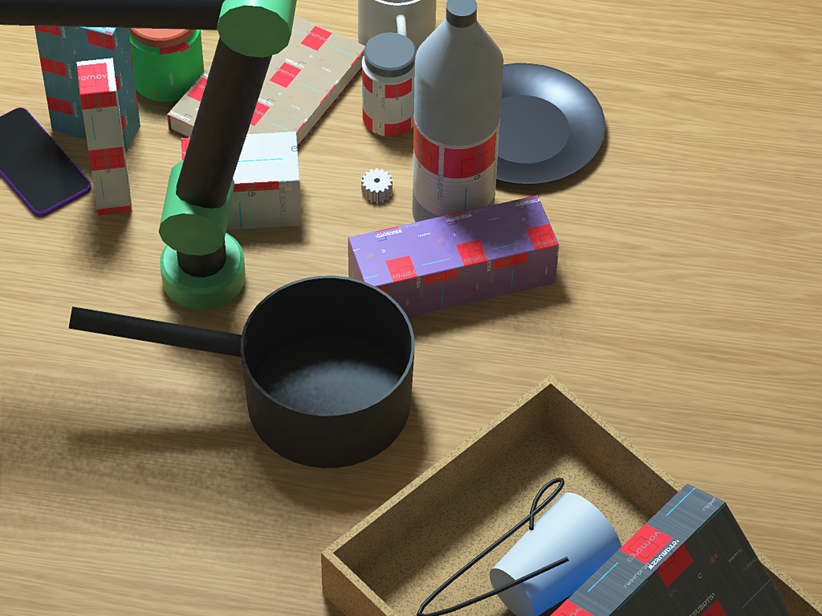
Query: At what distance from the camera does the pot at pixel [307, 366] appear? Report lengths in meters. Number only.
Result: 2.33
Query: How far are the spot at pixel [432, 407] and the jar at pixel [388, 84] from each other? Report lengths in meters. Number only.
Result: 0.37
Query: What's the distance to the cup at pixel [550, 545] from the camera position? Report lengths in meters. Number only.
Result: 2.12
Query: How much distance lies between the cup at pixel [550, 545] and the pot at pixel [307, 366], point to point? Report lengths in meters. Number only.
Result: 0.36
